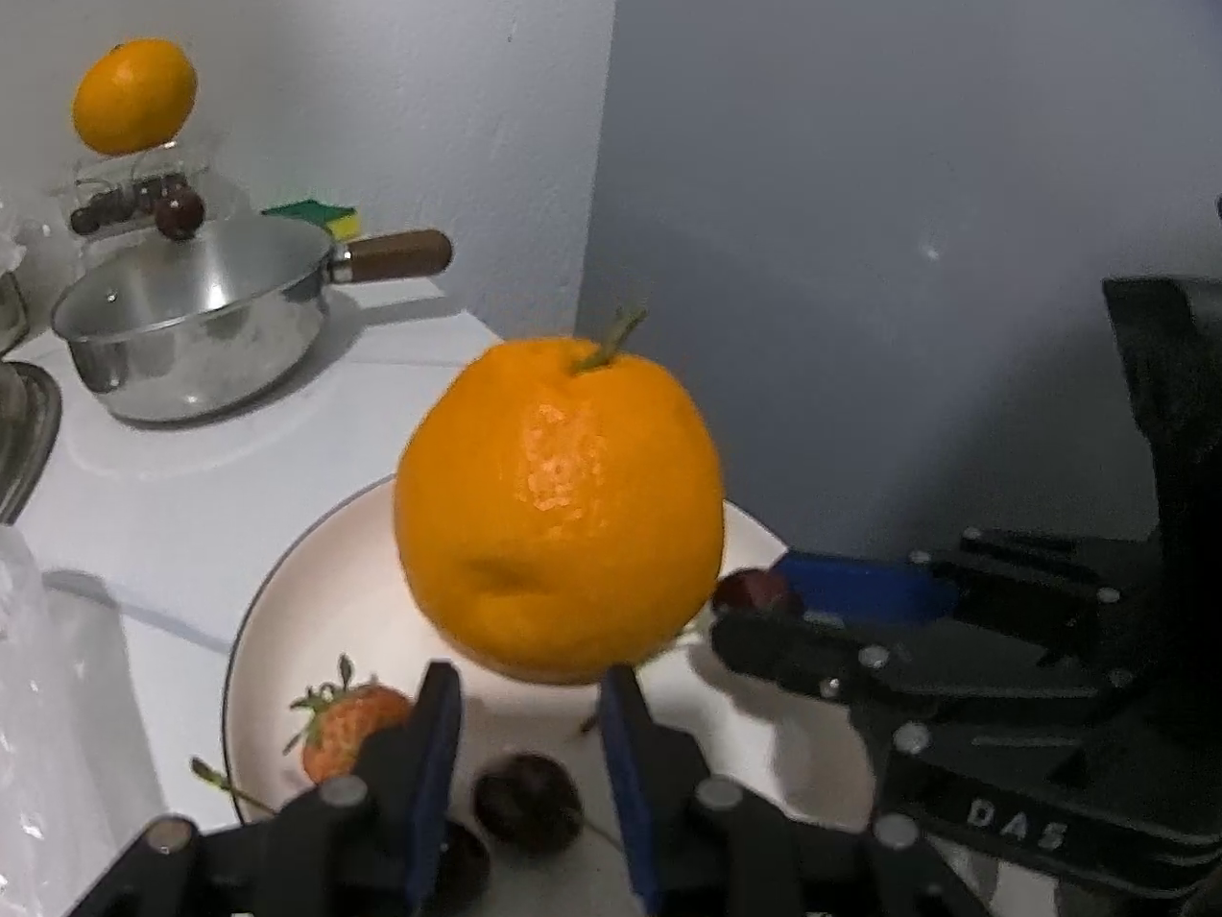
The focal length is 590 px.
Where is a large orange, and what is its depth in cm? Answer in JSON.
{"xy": [556, 512], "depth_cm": 12.4}
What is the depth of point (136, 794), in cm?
14.1
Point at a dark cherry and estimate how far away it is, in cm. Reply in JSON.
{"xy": [528, 803], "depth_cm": 12.5}
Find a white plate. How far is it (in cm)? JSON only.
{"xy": [299, 608], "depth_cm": 16.7}
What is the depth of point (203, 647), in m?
0.182
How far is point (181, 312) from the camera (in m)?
0.279
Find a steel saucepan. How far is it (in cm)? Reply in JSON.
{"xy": [192, 348], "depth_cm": 22.8}
